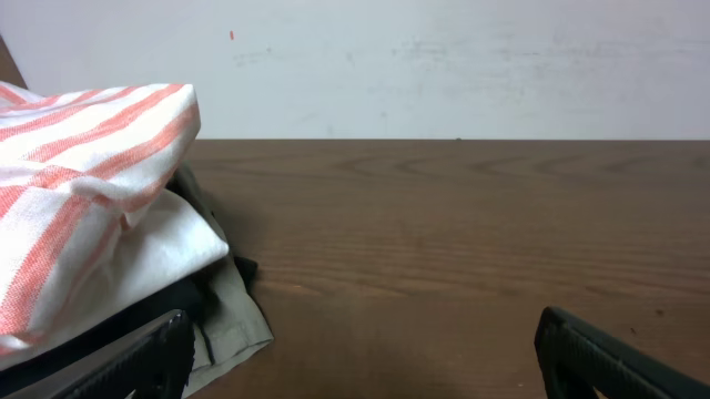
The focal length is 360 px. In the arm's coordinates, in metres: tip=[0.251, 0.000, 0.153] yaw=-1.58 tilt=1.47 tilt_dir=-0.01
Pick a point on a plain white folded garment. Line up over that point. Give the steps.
Plain white folded garment: pixel (132, 261)
Going straight down, the gripper lands: below the picture
Offset right in the picture ≈ -0.125 m
Offset up in the picture ≈ 0.089 m
Picture right, in the arm's axes = (cos(yaw), sin(yaw)) = (cos(-1.58), sin(-1.58)) = (-0.009, -1.000)
Picture up, in the arm's axes = (-sin(yaw), cos(yaw)) = (1.000, -0.009)
Move = offset right · picture right + offset up · picture up = -0.125 · (-0.009, -1.000) + 0.089 · (1.000, -0.009) = (0.090, 0.124) m
Goal = tip + move = (0.251, 0.000) + (0.090, 0.124) = (0.341, 0.124) m
Length of the move = √(0.090² + 0.124²) = 0.153 m
Lined up already (within 0.02 m)? 0.153 ≥ 0.02, so no
